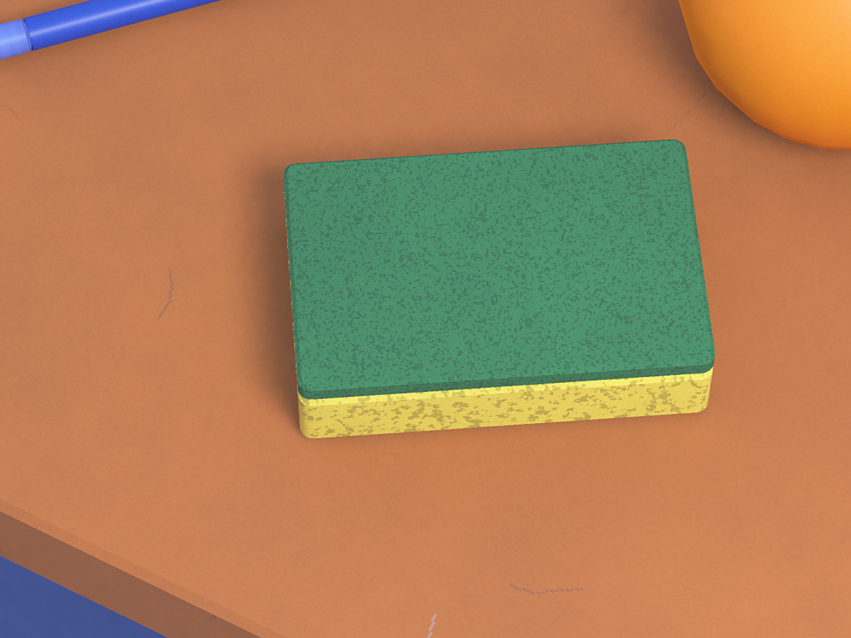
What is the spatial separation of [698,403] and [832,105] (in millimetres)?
77

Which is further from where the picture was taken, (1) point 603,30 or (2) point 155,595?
(1) point 603,30

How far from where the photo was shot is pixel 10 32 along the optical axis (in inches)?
32.89

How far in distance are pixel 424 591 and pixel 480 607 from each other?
0.01 metres

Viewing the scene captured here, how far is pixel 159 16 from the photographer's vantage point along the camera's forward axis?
846mm

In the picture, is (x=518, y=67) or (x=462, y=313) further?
(x=518, y=67)

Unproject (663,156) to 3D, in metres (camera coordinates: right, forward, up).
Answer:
(0.057, 0.796, 0.039)

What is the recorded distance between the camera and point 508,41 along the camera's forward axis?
84.5 centimetres

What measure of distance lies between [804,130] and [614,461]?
92mm

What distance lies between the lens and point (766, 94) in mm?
789

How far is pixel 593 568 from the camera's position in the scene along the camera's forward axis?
0.77 metres

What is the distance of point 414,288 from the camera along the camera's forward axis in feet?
2.55

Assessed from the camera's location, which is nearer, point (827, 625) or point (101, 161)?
point (827, 625)

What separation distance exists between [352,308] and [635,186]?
2.97 inches

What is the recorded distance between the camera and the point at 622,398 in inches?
30.64

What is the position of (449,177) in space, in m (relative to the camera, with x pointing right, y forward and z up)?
(0.006, 0.793, 0.034)

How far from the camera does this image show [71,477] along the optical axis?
2.559ft

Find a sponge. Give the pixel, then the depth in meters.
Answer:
[496, 288], 0.777 meters
